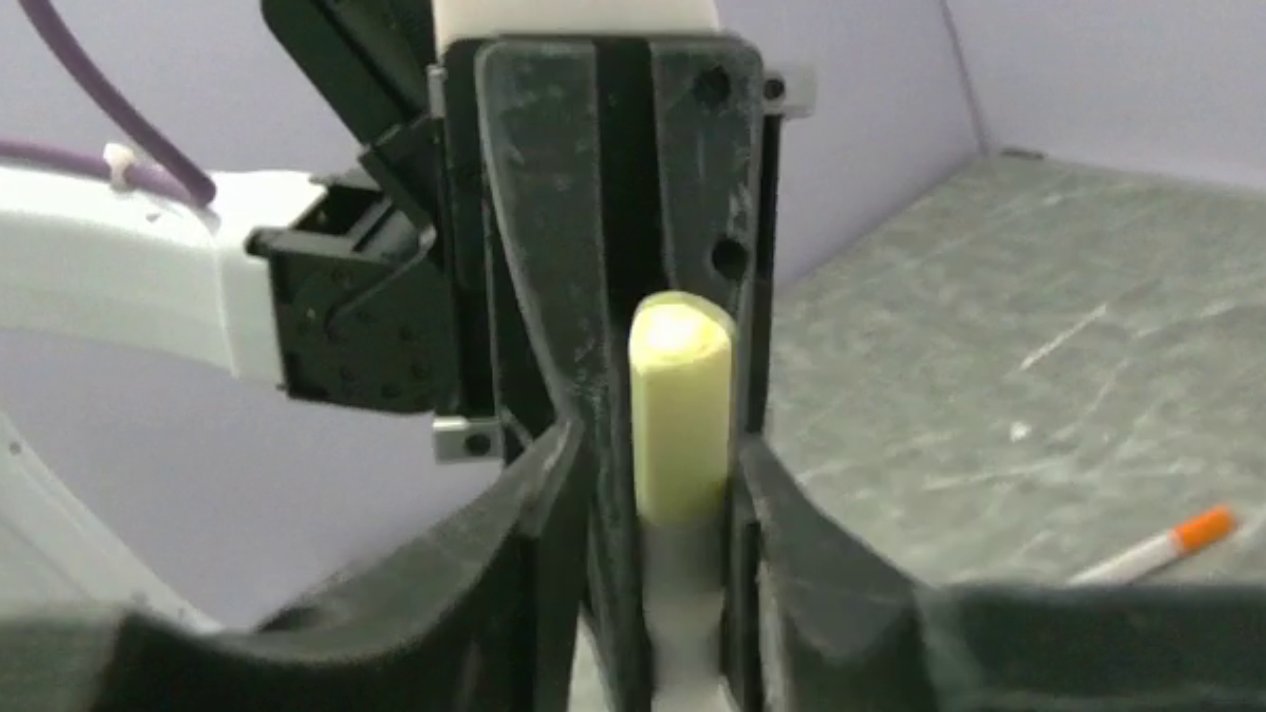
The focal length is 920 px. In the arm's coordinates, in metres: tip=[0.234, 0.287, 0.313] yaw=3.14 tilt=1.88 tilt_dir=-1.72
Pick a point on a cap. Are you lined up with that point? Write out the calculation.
Cap: at (679, 410)
Where the gripper would land if lowered straight down: below the picture
Error right in the picture ≈ 0.012 m
Error up in the picture ≈ -0.016 m, after correcting for the viewing angle (in raw pixels, the point is above the landing spot)
Picture right, in the arm's axes = (cos(yaw), sin(yaw)) = (cos(3.14), sin(3.14)) = (-1.000, 0.002)
Picture up, in the arm's axes = (-sin(yaw), cos(yaw)) = (-0.002, -1.000)
Move = error right · picture right + error up · picture up = 0.012 · (-1.000, 0.002) + (-0.016) · (-0.002, -1.000) = (-0.012, 0.016) m
Target = tip + move = (0.234, 0.287) + (-0.012, 0.016) = (0.222, 0.303) m
Length of the move = √((-0.012)² + 0.016²) = 0.02000 m
Lined up (within 0.02 m)? 0.02000 ≥ 0.02, so no
